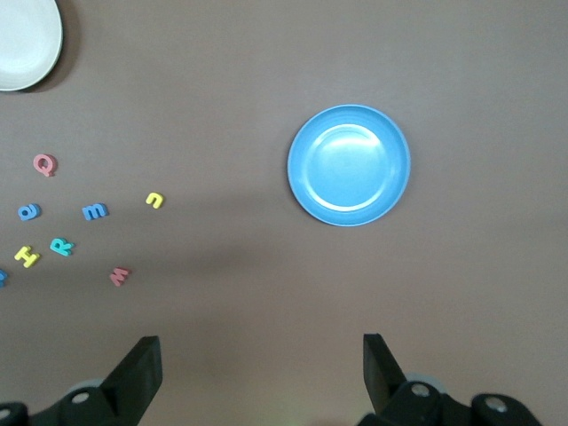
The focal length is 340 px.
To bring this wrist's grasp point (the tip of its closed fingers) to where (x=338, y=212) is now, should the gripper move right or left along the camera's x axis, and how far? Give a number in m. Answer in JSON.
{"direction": "right", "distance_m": 0.100}

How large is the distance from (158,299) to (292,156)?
0.36 metres

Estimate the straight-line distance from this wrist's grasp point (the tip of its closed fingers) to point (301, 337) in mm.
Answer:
509

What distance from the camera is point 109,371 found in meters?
0.67

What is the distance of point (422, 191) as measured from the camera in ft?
1.91

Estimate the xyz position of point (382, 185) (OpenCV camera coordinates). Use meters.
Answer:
(0.163, -0.048, 0.576)

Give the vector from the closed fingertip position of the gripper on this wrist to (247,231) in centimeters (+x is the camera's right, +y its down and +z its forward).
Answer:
(-5.7, -3.0, 44.1)

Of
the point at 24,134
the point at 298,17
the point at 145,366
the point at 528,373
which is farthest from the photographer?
the point at 528,373

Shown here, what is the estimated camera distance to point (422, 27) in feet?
1.75

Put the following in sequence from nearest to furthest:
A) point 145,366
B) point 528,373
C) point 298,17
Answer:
point 145,366 → point 298,17 → point 528,373

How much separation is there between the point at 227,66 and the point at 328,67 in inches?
6.42

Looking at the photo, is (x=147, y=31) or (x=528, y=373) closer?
(x=147, y=31)

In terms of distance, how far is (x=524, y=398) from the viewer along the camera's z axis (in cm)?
65.7

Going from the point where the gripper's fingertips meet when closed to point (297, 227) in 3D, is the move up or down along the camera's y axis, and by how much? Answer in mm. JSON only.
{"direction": "up", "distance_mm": 37}

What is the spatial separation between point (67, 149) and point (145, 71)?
7.59 inches

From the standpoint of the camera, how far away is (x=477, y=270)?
0.61 metres

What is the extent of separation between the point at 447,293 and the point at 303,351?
0.941 feet

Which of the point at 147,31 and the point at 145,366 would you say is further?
the point at 147,31

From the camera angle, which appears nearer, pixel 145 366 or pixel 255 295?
pixel 145 366

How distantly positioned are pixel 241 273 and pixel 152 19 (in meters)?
0.44

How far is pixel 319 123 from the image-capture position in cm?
55.7

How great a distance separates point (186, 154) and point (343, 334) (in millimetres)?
429

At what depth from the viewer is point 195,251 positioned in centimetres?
61.4

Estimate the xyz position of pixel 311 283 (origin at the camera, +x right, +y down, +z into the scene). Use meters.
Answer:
(0.047, 0.125, 0.620)

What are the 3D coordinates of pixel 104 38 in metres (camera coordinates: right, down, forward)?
(-0.292, -0.283, 0.547)

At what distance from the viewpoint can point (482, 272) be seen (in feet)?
2.00

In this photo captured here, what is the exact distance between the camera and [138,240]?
61.2cm
